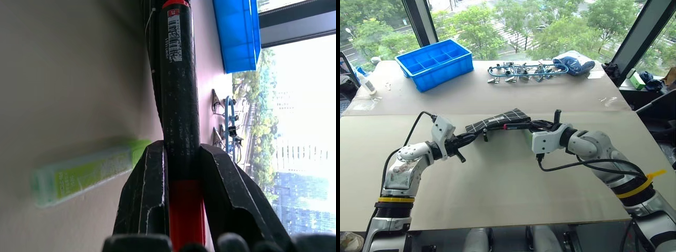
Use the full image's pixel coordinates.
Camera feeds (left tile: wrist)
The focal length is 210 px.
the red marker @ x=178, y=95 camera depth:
9 cm
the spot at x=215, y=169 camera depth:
7 cm
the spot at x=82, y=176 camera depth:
10 cm
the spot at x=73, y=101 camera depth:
10 cm
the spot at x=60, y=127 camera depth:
9 cm
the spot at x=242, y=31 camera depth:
50 cm
